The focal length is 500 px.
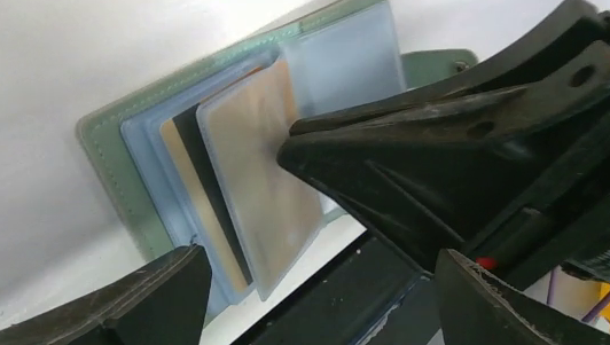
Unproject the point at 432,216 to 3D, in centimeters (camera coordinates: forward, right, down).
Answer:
(18.7, 4.9, 1.7)

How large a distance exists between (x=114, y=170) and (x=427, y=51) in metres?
0.199

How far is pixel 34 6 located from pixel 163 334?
107mm

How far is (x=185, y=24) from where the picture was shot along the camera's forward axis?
0.619 feet

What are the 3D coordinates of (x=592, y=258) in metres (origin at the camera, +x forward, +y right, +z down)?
(0.172, 0.104, 0.031)

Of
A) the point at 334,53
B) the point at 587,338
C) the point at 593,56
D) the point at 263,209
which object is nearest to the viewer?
the point at 587,338

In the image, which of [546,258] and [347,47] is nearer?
[546,258]

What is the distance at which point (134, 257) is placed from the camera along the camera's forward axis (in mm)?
194

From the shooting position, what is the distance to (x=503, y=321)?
8.4cm

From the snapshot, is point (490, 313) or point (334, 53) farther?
point (334, 53)

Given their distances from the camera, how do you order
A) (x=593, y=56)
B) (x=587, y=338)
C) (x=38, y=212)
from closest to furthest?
(x=587, y=338) → (x=593, y=56) → (x=38, y=212)

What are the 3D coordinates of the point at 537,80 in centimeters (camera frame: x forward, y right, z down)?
(17.4, 8.3, -3.3)

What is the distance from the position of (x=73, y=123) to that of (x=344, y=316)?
0.195 m

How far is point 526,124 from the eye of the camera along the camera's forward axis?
0.488ft

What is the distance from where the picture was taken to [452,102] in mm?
176

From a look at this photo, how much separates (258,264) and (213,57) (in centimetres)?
8.9

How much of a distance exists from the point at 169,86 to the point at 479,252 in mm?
130

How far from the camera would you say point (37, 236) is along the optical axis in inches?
6.59

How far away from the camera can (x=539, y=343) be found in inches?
2.89

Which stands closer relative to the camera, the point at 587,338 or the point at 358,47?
the point at 587,338

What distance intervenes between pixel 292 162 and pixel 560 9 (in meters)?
0.113

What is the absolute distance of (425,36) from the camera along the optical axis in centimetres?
29.7

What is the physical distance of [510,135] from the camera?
0.499ft
